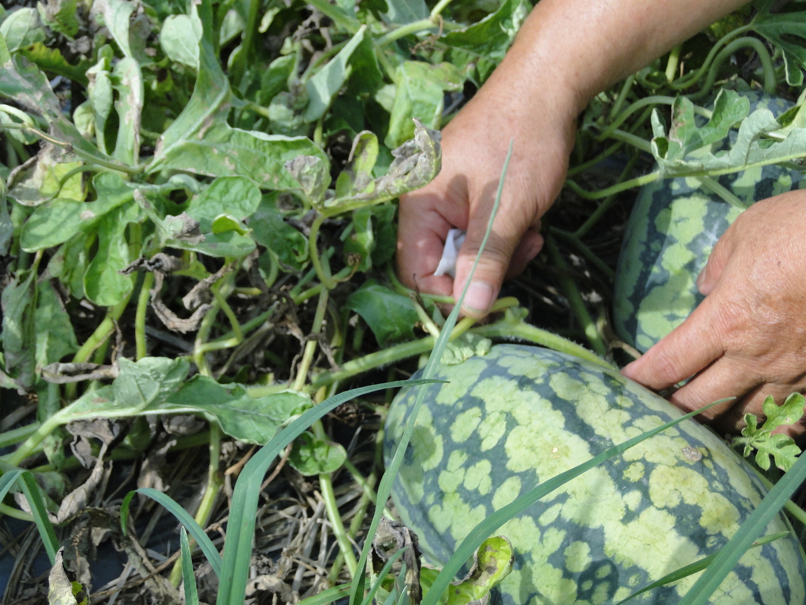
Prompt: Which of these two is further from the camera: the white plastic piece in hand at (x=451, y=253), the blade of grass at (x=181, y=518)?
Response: the white plastic piece in hand

